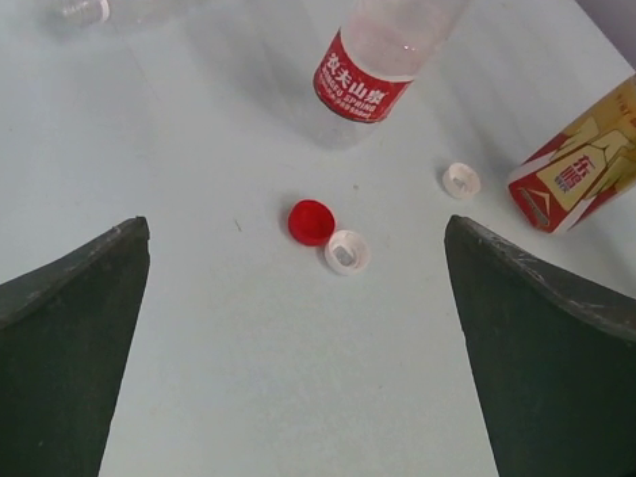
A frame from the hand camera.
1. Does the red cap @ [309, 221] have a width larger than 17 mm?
yes
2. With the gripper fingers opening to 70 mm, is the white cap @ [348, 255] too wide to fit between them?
no
